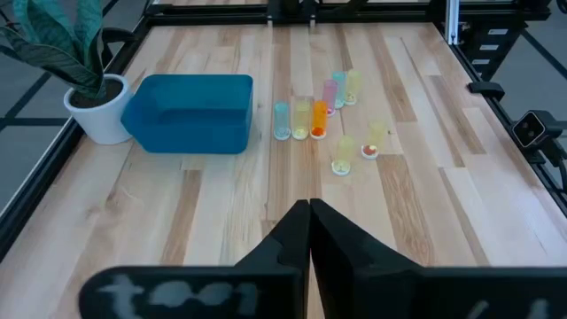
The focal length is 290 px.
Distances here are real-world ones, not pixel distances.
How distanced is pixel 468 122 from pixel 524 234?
20.7cm

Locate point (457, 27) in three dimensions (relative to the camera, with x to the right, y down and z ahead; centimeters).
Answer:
(44.6, -34.8, 73.5)

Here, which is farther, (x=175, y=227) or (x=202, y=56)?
(x=202, y=56)

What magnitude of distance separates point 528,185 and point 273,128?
1.277ft

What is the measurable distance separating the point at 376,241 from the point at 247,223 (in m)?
0.320

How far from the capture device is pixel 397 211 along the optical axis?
38.5 cm

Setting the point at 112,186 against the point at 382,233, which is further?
the point at 112,186

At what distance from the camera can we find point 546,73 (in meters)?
1.926

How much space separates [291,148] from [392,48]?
0.386 m

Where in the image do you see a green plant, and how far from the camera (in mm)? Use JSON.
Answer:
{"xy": [64, 55], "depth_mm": 346}

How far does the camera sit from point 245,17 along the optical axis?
0.723 meters

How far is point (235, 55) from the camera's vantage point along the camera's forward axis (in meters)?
0.636

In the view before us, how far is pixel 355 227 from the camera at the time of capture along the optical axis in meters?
0.080

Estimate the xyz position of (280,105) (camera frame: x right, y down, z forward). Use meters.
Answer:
(-0.008, -0.085, 0.434)

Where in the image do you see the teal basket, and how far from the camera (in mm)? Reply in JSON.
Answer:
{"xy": [188, 110], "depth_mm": 517}

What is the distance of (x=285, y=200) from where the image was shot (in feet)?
1.304

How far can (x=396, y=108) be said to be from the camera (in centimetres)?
51.8

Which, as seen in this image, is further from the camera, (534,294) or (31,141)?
(31,141)

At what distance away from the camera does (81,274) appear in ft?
1.100
